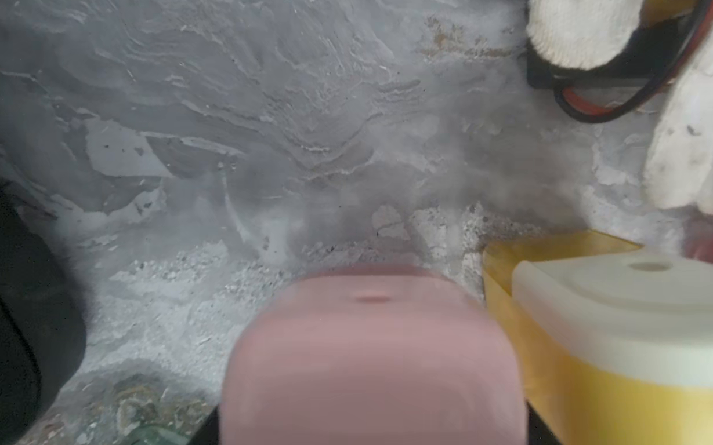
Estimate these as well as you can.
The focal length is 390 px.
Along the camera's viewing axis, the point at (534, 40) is 11.2 cm out.
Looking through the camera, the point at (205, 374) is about 16.6 cm away.
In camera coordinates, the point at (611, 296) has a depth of 8.6 cm.
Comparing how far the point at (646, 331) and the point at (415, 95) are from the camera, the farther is the point at (415, 95).
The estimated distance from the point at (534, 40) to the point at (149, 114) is 14.1 cm.
